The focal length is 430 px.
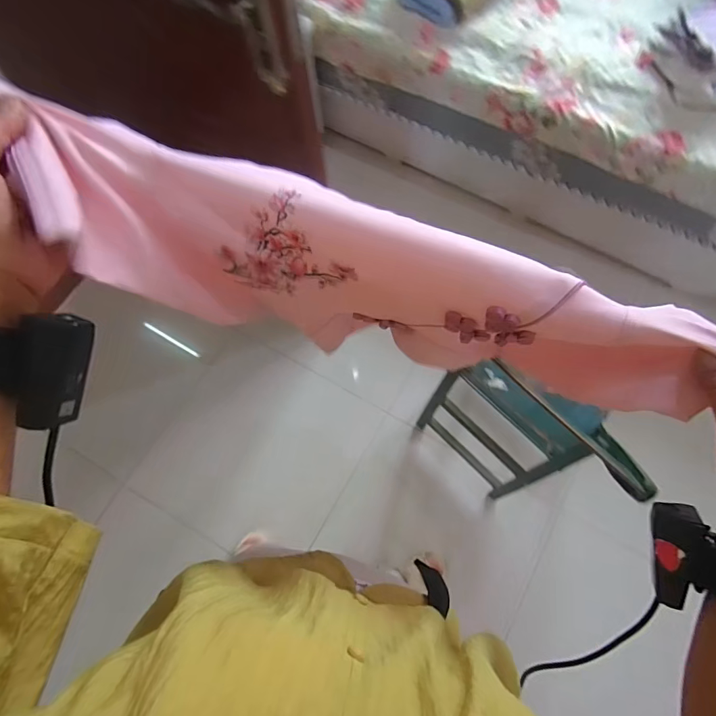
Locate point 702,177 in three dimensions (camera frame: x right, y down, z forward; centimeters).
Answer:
(90.2, -47.1, 110.6)

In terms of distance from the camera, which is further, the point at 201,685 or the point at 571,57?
the point at 571,57

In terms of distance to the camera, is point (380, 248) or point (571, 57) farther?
point (571, 57)

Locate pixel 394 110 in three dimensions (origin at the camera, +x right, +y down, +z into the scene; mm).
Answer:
(121, -800, 1420)

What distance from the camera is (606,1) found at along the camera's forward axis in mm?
1276

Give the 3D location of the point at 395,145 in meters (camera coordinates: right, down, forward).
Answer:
(0.138, -0.755, 1.558)

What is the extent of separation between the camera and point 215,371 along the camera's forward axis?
143.6 cm

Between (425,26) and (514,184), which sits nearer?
(425,26)

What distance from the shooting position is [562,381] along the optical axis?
1.269 feet

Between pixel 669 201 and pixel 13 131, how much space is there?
4.709ft

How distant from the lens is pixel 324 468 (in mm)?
1372

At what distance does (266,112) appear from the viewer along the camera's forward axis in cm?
90.6

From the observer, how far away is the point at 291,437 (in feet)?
4.660

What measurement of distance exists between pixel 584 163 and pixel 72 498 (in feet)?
5.606

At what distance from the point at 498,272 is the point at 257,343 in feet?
4.072

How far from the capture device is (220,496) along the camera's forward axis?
4.410 feet

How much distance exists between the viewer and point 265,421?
1.435 metres

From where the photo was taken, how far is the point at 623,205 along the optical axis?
50.04 inches

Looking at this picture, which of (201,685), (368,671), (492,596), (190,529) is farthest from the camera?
(190,529)

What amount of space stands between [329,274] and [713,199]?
1.310 meters

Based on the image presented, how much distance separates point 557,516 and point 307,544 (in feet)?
2.358

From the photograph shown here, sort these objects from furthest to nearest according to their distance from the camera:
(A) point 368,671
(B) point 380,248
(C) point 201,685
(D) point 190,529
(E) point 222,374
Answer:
1. (E) point 222,374
2. (D) point 190,529
3. (B) point 380,248
4. (A) point 368,671
5. (C) point 201,685

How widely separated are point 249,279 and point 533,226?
1.457 metres
